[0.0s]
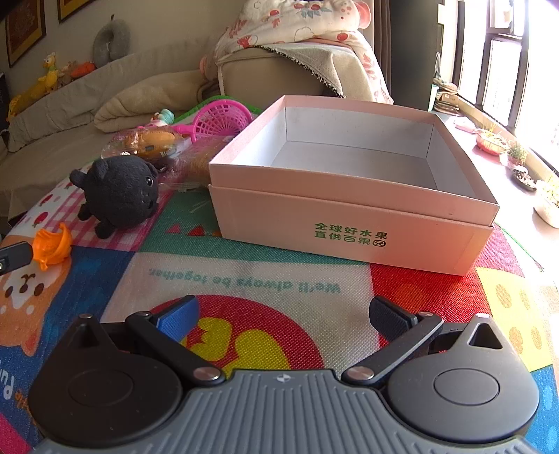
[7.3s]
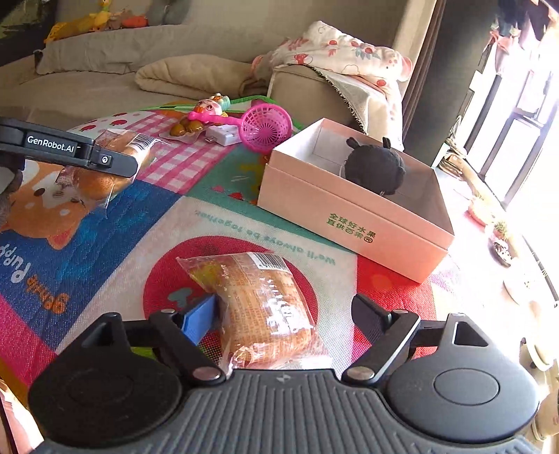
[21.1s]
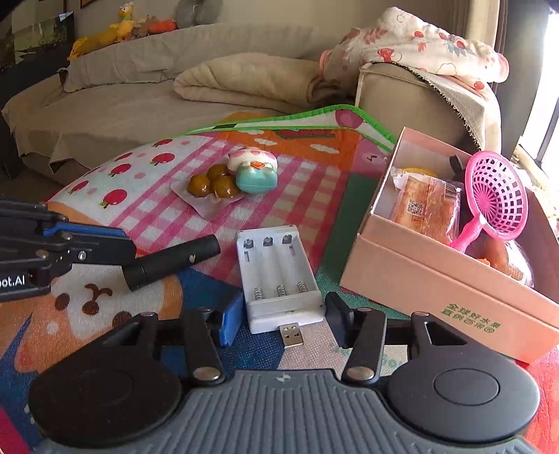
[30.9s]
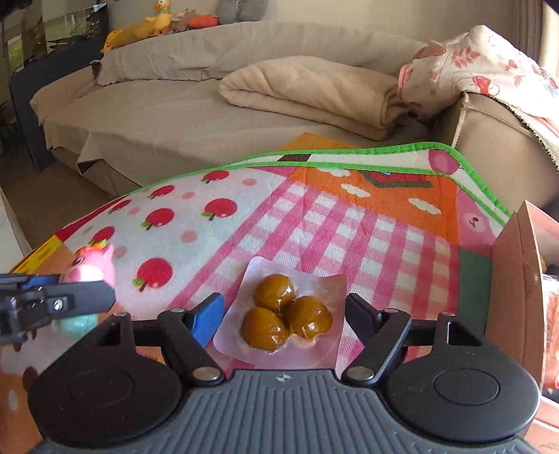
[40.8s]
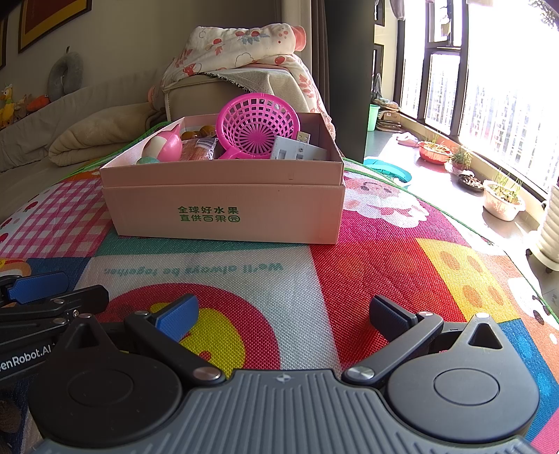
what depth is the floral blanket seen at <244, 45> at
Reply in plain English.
It's roughly 0.426 meters from the lens.

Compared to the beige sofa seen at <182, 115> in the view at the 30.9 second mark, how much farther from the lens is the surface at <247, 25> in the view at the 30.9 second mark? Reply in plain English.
Around 0.204 meters, I think.

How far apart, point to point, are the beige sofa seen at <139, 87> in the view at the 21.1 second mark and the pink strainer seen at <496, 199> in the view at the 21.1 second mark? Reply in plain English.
Estimated: 1.380 meters.

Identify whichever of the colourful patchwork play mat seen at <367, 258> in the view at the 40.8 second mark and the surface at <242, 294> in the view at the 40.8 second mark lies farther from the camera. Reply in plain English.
The colourful patchwork play mat seen at <367, 258> in the view at the 40.8 second mark is further away.

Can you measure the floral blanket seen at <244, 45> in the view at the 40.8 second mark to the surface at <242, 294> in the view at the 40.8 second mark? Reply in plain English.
~0.504 meters

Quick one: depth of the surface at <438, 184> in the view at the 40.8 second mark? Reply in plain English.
I'd estimate 1.595 meters.

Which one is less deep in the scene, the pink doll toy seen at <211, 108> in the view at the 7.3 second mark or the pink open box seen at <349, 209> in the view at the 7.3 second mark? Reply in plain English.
The pink open box is closest.

